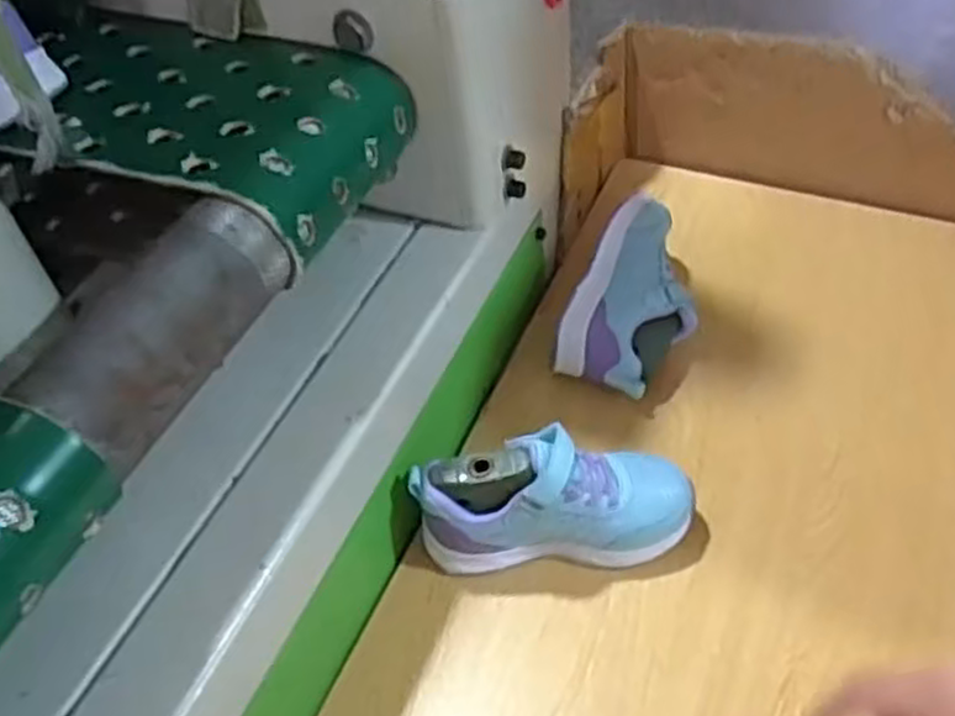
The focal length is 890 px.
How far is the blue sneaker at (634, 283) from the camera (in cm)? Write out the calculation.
Edge pixels: (661, 201), (573, 378)
Actual size parallel to the image plane ≈ 14.9 cm
Size in pixels = sqrt((661 - 573)^2 + (378 - 201)^2) = 198 px
Distance = focal length * actual size / size in pixels = 890 * 14.9 / 198 = 67.0 cm
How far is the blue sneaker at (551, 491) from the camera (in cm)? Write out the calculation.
Edge pixels: (413, 500), (692, 487)
Actual size parallel to the image plane ≈ 17.4 cm
Size in pixels = sqrt((692 - 413)^2 + (500 - 487)^2) = 279 px
Distance = focal length * actual size / size in pixels = 890 * 17.4 / 279 = 55.5 cm
